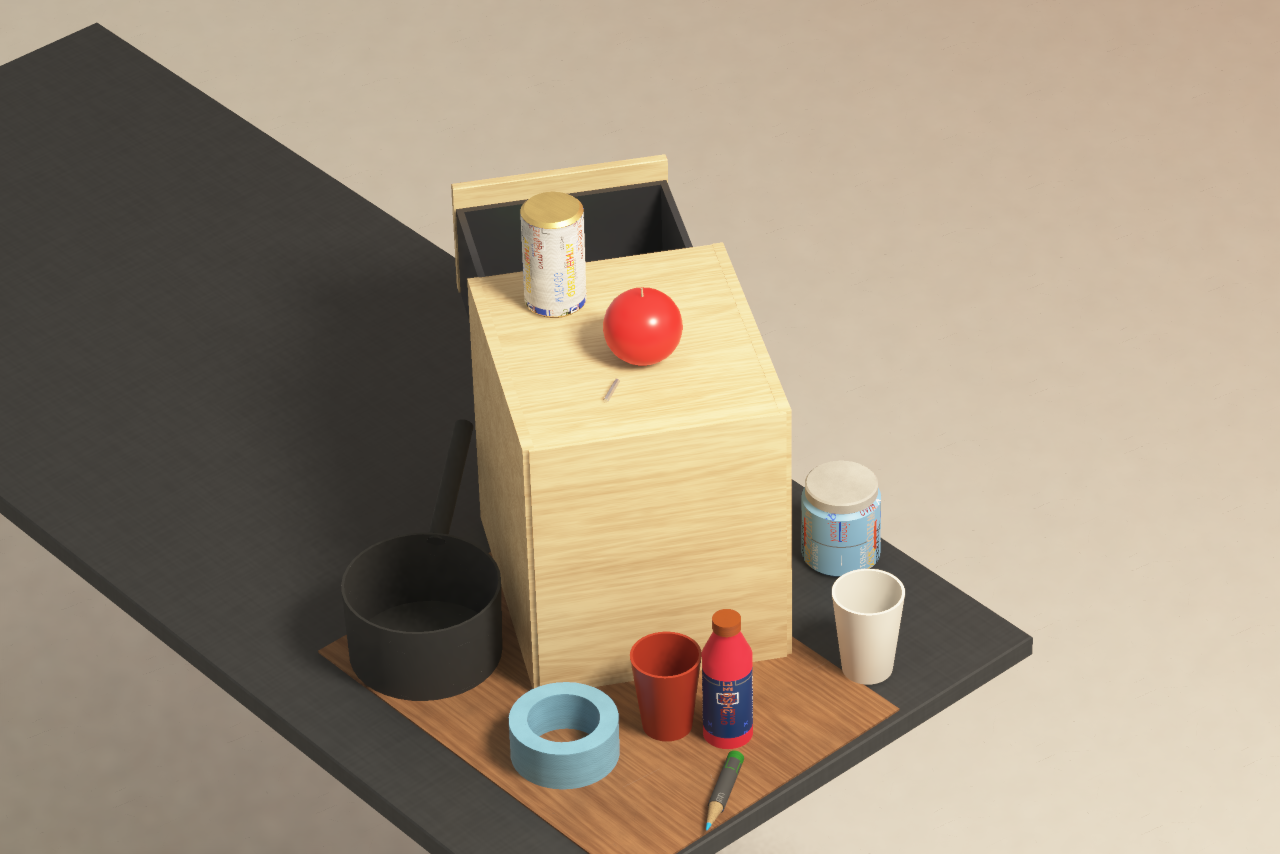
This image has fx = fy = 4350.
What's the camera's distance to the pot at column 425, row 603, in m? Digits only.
4.73
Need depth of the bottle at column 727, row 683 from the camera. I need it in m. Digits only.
4.48
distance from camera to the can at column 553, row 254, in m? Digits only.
4.55
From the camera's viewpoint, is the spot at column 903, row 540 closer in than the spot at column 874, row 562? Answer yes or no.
No.
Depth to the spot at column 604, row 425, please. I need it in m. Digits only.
4.45
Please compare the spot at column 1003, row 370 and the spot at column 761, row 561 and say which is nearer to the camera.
spot at column 761, row 561
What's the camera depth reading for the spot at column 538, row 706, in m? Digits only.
4.54
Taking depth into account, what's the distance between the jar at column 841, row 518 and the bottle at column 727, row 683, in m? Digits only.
0.31
